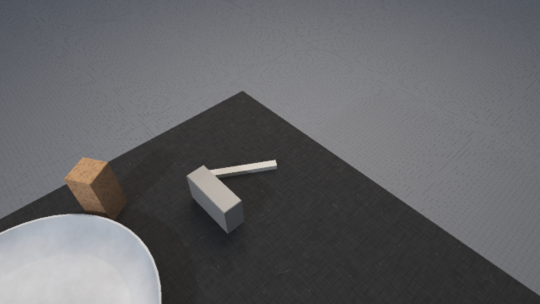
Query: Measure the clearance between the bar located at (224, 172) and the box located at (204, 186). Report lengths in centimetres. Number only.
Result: 1.3
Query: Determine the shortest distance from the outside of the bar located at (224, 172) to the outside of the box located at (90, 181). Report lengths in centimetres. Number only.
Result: 8.9
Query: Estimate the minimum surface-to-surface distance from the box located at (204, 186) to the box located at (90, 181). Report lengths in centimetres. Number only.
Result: 8.4
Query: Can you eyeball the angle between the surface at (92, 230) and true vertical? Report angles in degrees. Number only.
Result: 52
